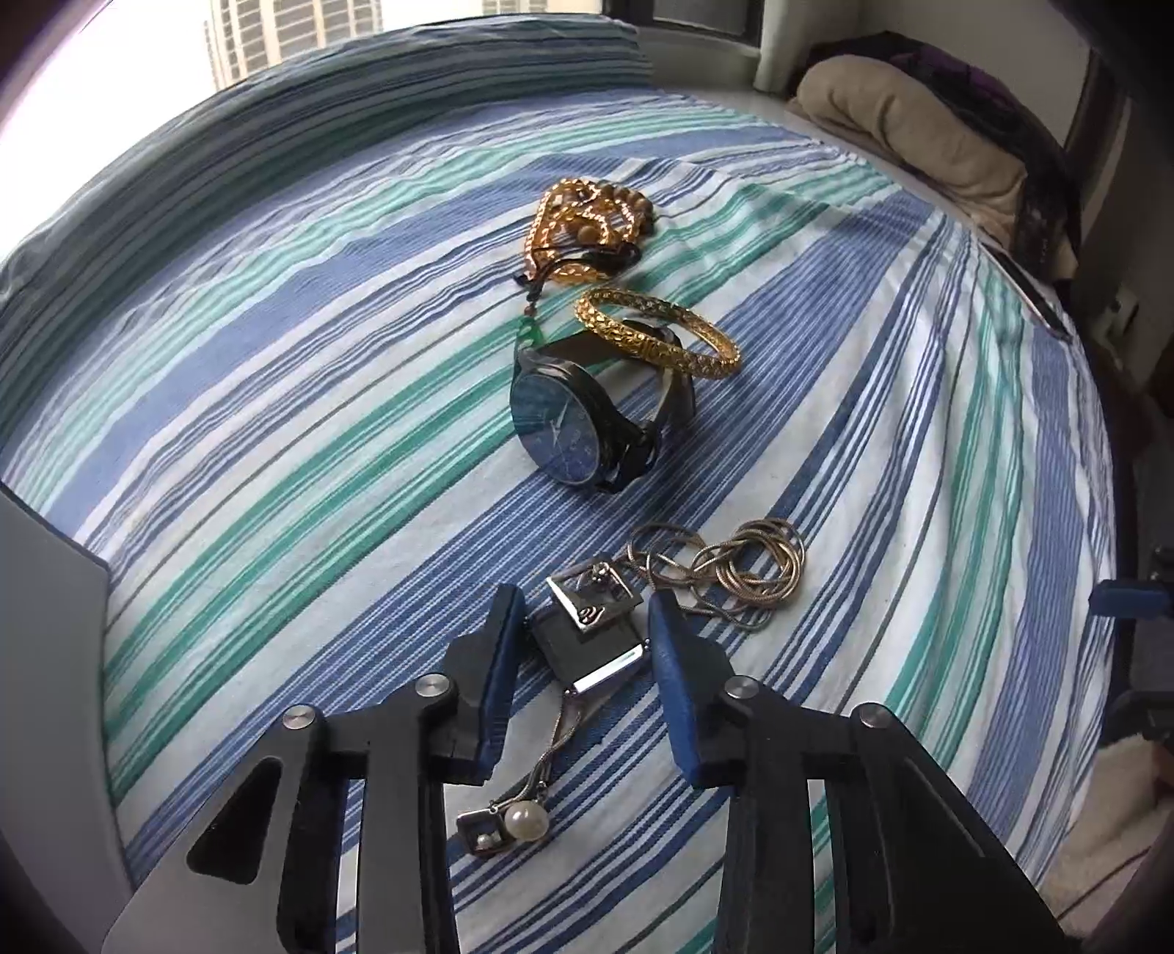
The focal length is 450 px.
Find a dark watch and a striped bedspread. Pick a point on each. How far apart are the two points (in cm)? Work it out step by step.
Dark watch: at (569, 425), depth ≈ 12.5 cm
Striped bedspread: at (291, 461), depth ≈ 14.5 cm
Offset in the image plane ≈ 10.6 cm
Depth offset = 14.5 - 12.5 = 2.0 cm
Straight-line distance = √(offset in the image plane² + depth offset²) = √(10.6² + 2.0²) = 10.8 cm
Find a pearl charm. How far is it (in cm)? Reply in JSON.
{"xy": [527, 820], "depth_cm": 9.2}
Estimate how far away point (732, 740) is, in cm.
6.9
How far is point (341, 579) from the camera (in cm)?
12.5
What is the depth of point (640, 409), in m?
0.163
